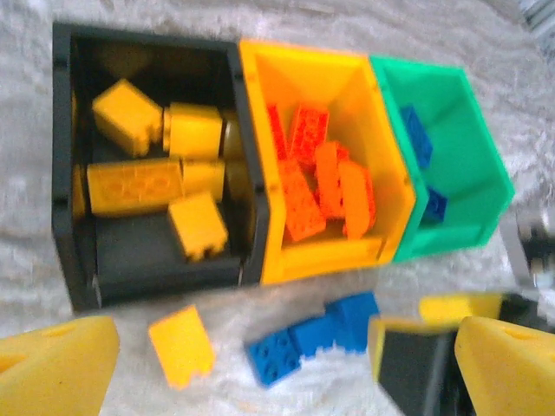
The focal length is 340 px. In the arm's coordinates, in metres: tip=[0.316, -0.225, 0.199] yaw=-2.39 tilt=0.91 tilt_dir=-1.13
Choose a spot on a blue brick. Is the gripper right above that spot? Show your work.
Blue brick: pixel (274, 357)
Where the gripper would land: (204, 345)
Error right in the image ≈ 0.053 m
Error up in the image ≈ -0.007 m
Image right, in the arm's axes = (cos(yaw), sin(yaw)) = (cos(-2.39), sin(-2.39)) = (-0.731, -0.683)
Image up, in the arm's axes = (-sin(yaw), cos(yaw)) = (0.683, -0.731)
Move = error right * image right + error up * image up = 0.053 * (-0.731, -0.683) + (-0.007) * (0.683, -0.731) = (-0.044, -0.031) m
Target = tip + move = (0.316, -0.225) + (-0.044, -0.031) = (0.272, -0.256) m
Distance to move = sqrt((-0.044)^2 + (-0.031)^2) = 0.054 m
Lined up (within 0.02 m)? 0.054 >= 0.02, so no
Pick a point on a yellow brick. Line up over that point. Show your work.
Yellow brick: pixel (179, 340)
Where the gripper would land: (204, 345)
Error right in the image ≈ -0.016 m
Error up in the image ≈ 0.003 m
Image right, in the arm's axes = (cos(yaw), sin(yaw)) = (cos(-2.39), sin(-2.39)) = (-0.731, -0.683)
Image up, in the arm's axes = (-sin(yaw), cos(yaw)) = (0.683, -0.731)
Move = error right * image right + error up * image up = -0.016 * (-0.731, -0.683) + 0.003 * (0.683, -0.731) = (0.014, 0.009) m
Target = tip + move = (0.316, -0.225) + (0.014, 0.009) = (0.330, -0.216) m
Distance to move = sqrt(0.014^2 + 0.009^2) = 0.017 m
Lined up before moving (within 0.02 m)? 0.017 < 0.02, so yes
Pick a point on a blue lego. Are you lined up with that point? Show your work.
Blue lego: pixel (421, 142)
Where the gripper would land: (204, 345)
Error right in the image ≈ 0.208 m
Error up in the image ≈ 0.202 m
Image right, in the arm's axes = (cos(yaw), sin(yaw)) = (cos(-2.39), sin(-2.39)) = (-0.731, -0.683)
Image up, in the arm's axes = (-sin(yaw), cos(yaw)) = (0.683, -0.731)
Move = error right * image right + error up * image up = 0.208 * (-0.731, -0.683) + 0.202 * (0.683, -0.731) = (-0.014, -0.290) m
Target = tip + move = (0.316, -0.225) + (-0.014, -0.290) = (0.302, -0.515) m
Distance to move = sqrt((-0.014)^2 + (-0.290)^2) = 0.290 m
Lined up (within 0.02 m)? 0.290 >= 0.02, so no
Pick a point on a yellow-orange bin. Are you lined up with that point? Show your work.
Yellow-orange bin: pixel (286, 75)
Where the gripper would land: (204, 345)
Error right in the image ≈ 0.045 m
Error up in the image ≈ 0.215 m
Image right, in the arm's axes = (cos(yaw), sin(yaw)) = (cos(-2.39), sin(-2.39)) = (-0.731, -0.683)
Image up, in the arm's axes = (-sin(yaw), cos(yaw)) = (0.683, -0.731)
Move = error right * image right + error up * image up = 0.045 * (-0.731, -0.683) + 0.215 * (0.683, -0.731) = (0.114, -0.188) m
Target = tip + move = (0.316, -0.225) + (0.114, -0.188) = (0.430, -0.413) m
Distance to move = sqrt(0.114^2 + (-0.188)^2) = 0.220 m
Lined up (within 0.02 m)? 0.220 >= 0.02, so no
